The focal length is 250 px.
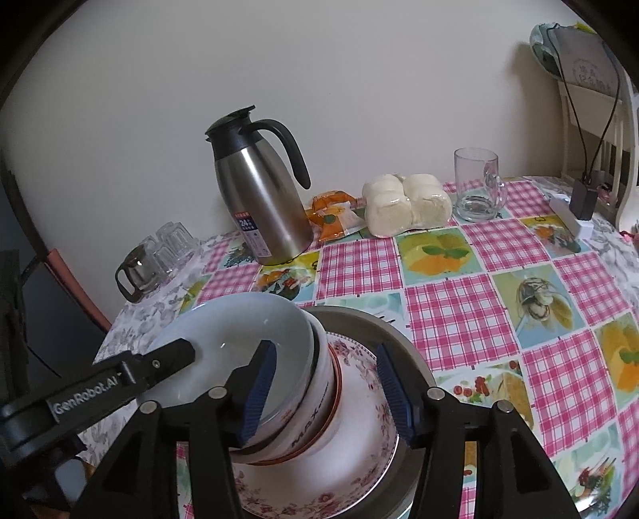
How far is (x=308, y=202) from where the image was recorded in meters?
0.552

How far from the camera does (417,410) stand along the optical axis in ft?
0.219

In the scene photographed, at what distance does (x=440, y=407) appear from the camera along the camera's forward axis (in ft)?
0.214

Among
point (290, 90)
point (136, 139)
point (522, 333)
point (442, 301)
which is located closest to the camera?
point (522, 333)

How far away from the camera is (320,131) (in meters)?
0.457

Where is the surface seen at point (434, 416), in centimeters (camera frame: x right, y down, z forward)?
(3.5, 4.3, 6.5)

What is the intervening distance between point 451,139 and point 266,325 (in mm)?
549

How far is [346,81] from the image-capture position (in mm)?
377

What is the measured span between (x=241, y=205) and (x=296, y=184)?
0.209m

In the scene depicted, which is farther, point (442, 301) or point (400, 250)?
point (400, 250)

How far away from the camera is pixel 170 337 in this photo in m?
0.144

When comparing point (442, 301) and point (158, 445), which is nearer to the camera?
point (158, 445)

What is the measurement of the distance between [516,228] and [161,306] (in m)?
0.728

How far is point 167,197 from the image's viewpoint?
1.881 feet

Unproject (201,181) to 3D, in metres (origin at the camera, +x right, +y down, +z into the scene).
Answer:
(-0.320, -0.260, 0.545)

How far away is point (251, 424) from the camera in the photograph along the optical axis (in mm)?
70

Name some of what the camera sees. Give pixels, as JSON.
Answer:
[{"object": "metal basin", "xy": [403, 351]}]

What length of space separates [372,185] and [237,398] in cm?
40.4
